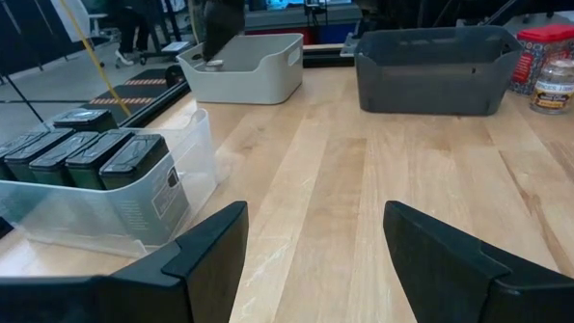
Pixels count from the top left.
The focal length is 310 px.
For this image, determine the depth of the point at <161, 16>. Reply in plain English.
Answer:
The range from the camera to the point at <161, 16> is 427.8 centimeters.
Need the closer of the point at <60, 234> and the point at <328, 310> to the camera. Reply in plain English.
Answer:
The nearer to the camera, of the point at <60, 234> and the point at <328, 310>, is the point at <328, 310>.
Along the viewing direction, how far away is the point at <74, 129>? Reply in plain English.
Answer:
The z-distance from the camera to the point at <74, 129> is 30.4 centimeters.
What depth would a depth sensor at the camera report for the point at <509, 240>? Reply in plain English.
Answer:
The distance between the lens and the point at <509, 240> is 24.0 centimeters.
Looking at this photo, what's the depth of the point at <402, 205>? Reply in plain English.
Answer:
The picture puts the point at <402, 205> at a depth of 9.8 centimeters.
